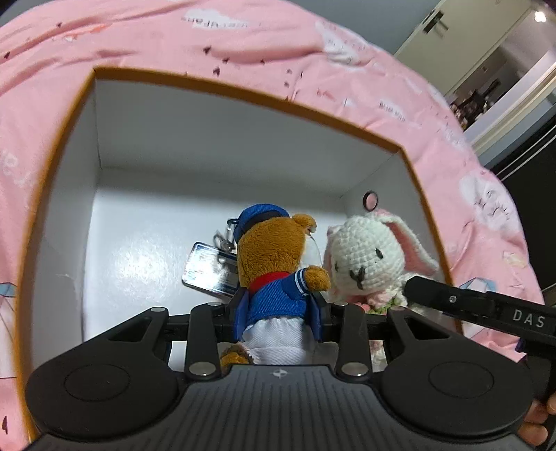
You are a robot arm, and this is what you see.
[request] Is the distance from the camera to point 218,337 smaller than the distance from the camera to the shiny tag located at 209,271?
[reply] yes
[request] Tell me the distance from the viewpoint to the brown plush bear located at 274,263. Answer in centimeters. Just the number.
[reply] 14.2
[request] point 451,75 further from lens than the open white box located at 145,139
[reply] yes
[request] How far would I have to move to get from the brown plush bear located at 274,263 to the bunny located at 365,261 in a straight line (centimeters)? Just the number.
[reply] 6.0
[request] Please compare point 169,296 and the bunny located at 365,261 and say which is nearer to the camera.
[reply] bunny located at 365,261
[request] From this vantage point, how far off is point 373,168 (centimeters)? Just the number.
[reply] 27.6
